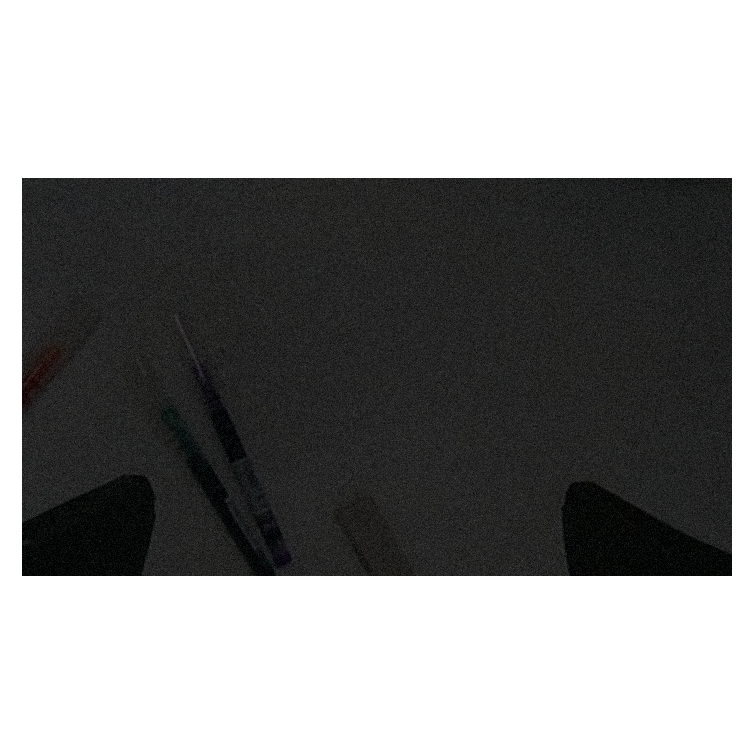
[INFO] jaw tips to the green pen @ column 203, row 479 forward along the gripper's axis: 10.6 cm
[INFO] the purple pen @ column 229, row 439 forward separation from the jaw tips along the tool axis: 12.7 cm
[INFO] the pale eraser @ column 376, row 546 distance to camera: 35.9 cm
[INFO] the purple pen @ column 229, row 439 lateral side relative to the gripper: left
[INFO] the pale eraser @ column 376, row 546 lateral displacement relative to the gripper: 0.4 cm right
